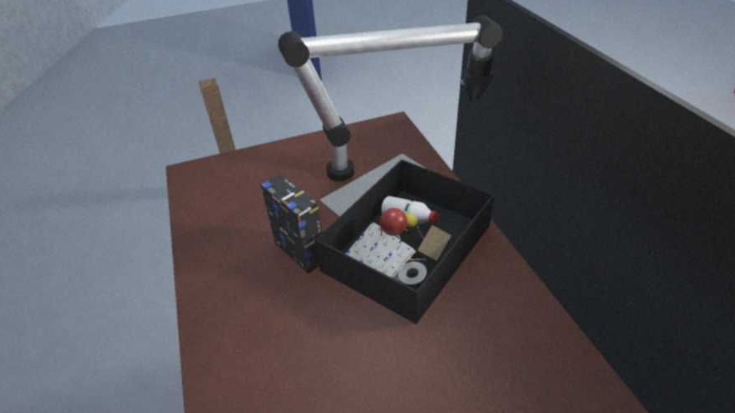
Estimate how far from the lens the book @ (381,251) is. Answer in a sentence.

The book @ (381,251) has a depth from the camera of 1.26 metres.

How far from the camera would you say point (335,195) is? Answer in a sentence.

Measured from the camera, point (335,195) is 1.53 metres away.

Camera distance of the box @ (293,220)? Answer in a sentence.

Looking through the camera, the box @ (293,220) is about 1.19 metres away.

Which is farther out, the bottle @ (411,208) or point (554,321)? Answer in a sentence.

Between the bottle @ (411,208) and point (554,321), the object deeper in the scene is the bottle @ (411,208).

